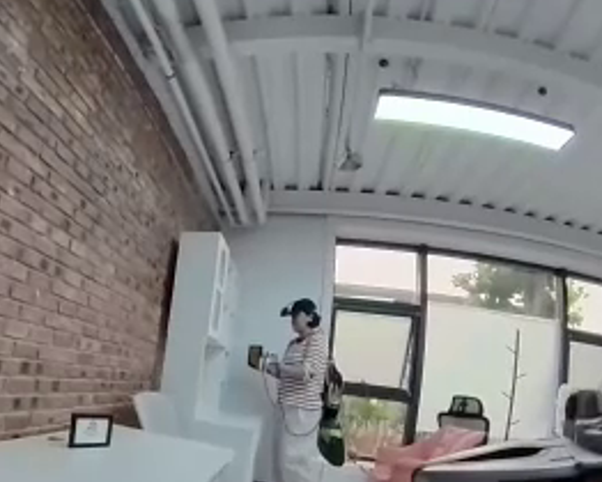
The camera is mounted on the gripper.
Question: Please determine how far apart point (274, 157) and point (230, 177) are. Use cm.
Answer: 62.3 cm.

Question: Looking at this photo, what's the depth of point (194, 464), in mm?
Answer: 870 mm.

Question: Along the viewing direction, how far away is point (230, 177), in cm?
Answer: 276.0 cm.

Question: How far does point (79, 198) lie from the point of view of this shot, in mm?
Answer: 1158 mm.

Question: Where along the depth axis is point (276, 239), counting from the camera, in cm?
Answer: 366.4 cm.

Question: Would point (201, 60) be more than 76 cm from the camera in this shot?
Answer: Yes.

